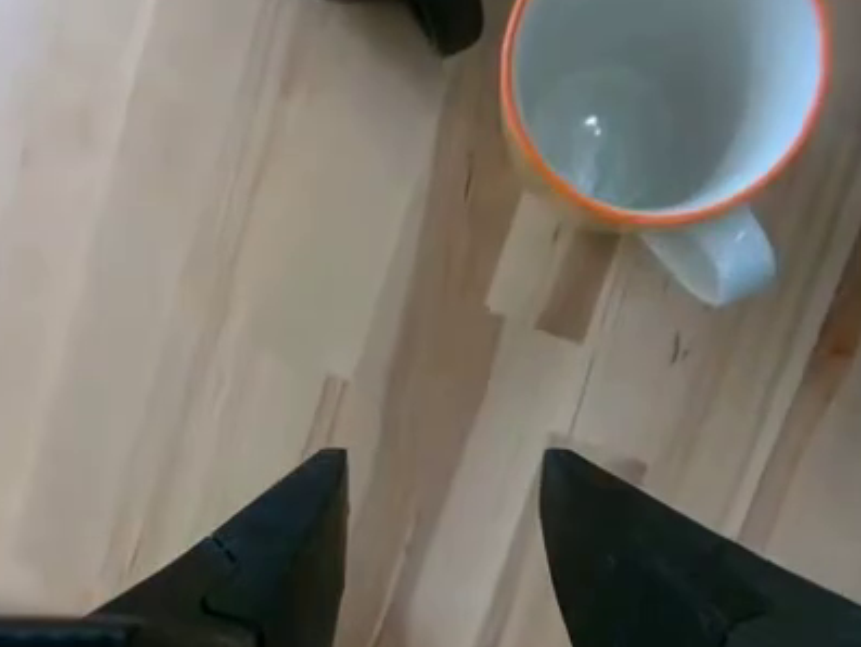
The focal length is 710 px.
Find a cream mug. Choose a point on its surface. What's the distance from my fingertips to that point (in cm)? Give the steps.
Where the fingertips would meet: at (456, 483), depth ≈ 11.0 cm
Cream mug: at (662, 53), depth ≈ 25.2 cm
Ahead = object depth - fingertip depth = 25.2 - 11.0 = 14.2 cm
Right of the fingertips ≈ 8.8 cm
Down from the fingertips ≈ -13.0 cm
Straight-line distance = √(ahead² + right² + down²) = √(14.2² + 8.8² + (-13.0)²) = 21.2 cm
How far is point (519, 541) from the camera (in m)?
0.308
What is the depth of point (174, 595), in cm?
6.2
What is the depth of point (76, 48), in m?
0.313
